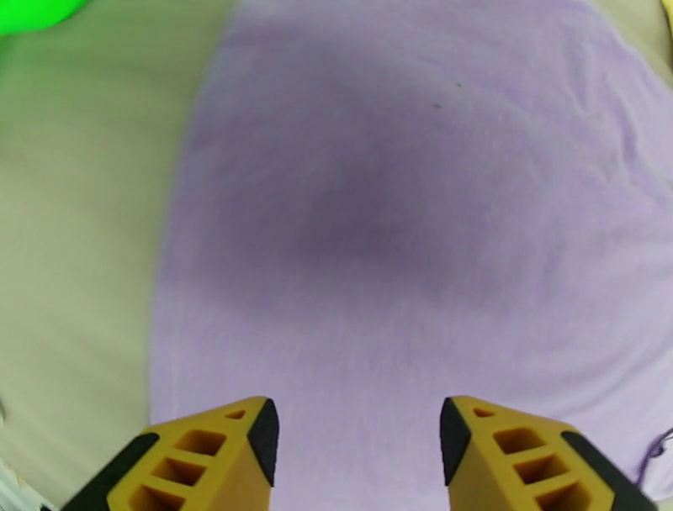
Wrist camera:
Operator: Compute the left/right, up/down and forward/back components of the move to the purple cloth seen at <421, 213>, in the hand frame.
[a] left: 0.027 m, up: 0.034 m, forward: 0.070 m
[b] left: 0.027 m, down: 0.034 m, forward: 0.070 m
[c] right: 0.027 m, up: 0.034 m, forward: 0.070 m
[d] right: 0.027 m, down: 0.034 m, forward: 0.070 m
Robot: [c] right: 0.027 m, up: 0.034 m, forward: 0.070 m
